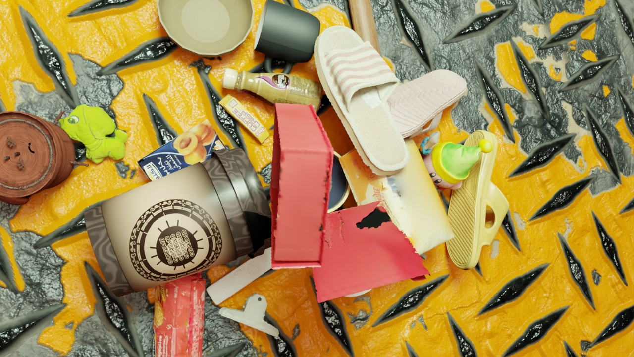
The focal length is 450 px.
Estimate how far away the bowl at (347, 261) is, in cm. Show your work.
Endpoints: (312, 269), (388, 269)
Physical span ≈ 13.0 cm
Span in pixels = 388 - 312 = 76 px
Distance = focal length · physical span / span in pixels = 450 · 13.0 / 76 = 77.0 cm
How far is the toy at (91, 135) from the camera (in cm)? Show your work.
Endpoints: (76, 106), (121, 159)
Physical span ≈ 10.7 cm
Span in pixels = √((121 - 76)² + (159 - 106)²) = 70 px
Distance = focal length · physical span / span in pixels = 450 · 10.7 / 70 = 68.8 cm
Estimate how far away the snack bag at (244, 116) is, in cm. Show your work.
Endpoints: (223, 97), (267, 138)
Physical span ≈ 10.2 cm
Span in pixels = √((267 - 223)² + (138 - 97)²) = 60 px
Distance = focal length · physical span / span in pixels = 450 · 10.2 / 60 = 76.5 cm
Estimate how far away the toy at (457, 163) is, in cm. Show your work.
Endpoints: (421, 148), (493, 148)
Physical span ≈ 12.9 cm
Span in pixels = 493 - 421 = 72 px
Distance = focal length · physical span / span in pixels = 450 · 12.9 / 72 = 80.6 cm
